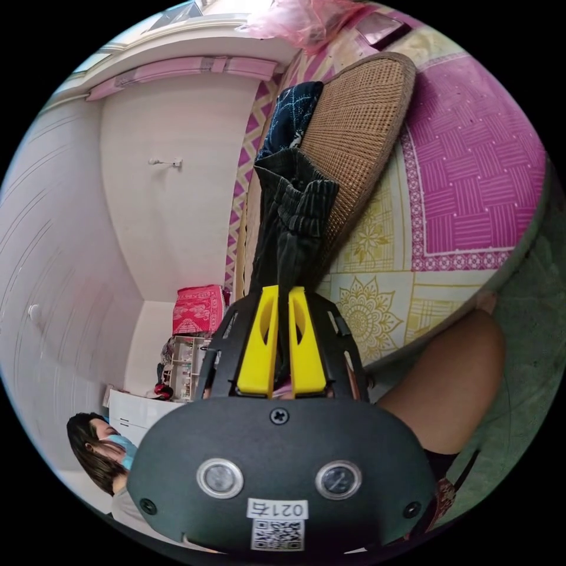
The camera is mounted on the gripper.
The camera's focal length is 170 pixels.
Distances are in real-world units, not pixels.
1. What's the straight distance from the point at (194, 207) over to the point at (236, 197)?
0.615 m
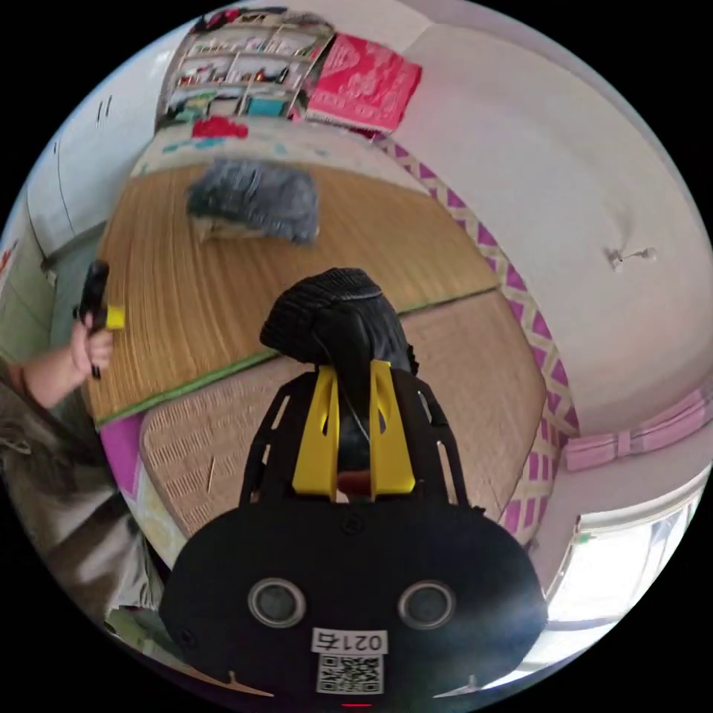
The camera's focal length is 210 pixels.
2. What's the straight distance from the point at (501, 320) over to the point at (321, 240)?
1.203 m
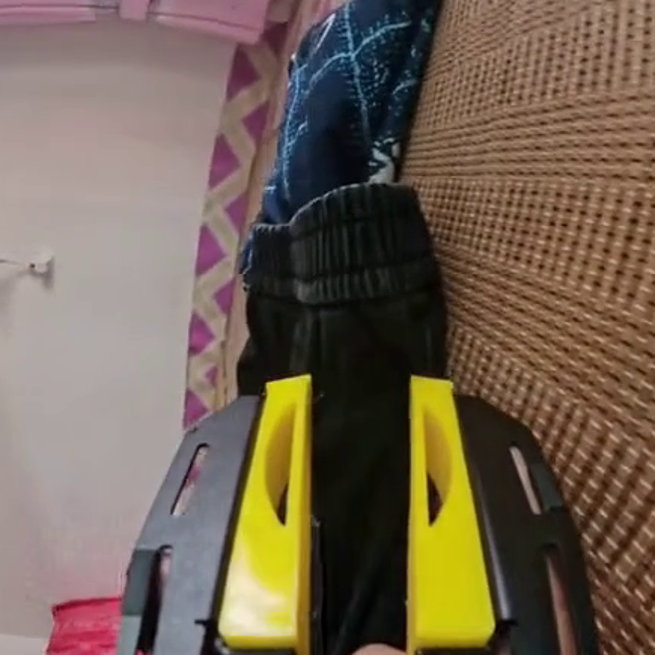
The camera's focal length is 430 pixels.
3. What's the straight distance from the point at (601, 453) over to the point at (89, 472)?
2.811 m
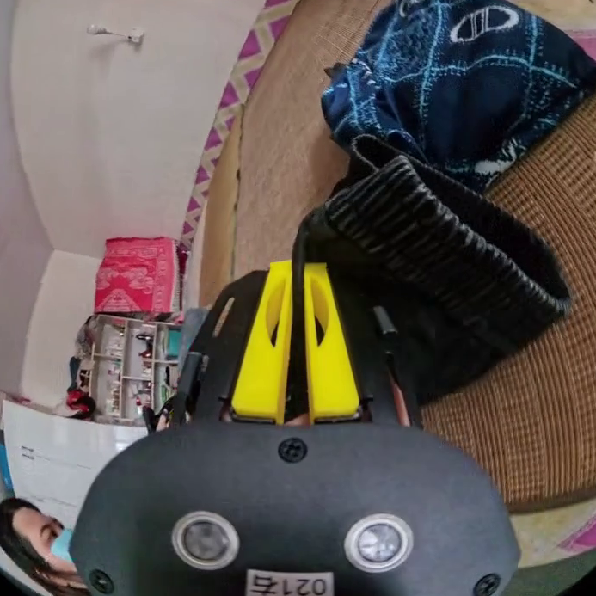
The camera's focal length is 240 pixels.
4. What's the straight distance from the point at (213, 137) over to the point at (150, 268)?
1.831 m
